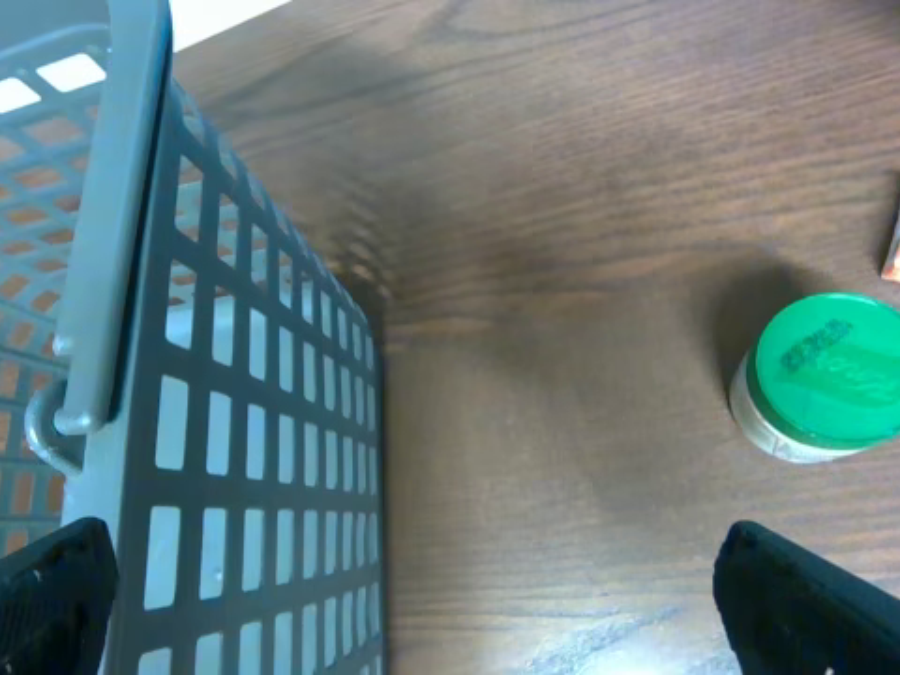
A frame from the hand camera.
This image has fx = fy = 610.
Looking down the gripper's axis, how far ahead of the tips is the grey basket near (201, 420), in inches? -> 3.2 in forward.
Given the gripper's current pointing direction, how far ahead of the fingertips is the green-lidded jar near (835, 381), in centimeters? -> 14.6 cm more.
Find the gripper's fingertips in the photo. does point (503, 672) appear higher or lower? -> Point (503, 672) is lower in the photo.
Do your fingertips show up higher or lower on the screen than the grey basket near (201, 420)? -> In the image, the fingertips appear lower than the grey basket near (201, 420).
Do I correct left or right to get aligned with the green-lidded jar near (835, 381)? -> right
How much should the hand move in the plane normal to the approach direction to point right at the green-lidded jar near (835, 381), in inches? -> Move the gripper 6.8 in to the right and 2.1 in down.
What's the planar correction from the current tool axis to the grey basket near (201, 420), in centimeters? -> The in-plane displacement from the gripper axis to the grey basket near (201, 420) amounts to 6.4 cm to the left and 3.0 cm down.
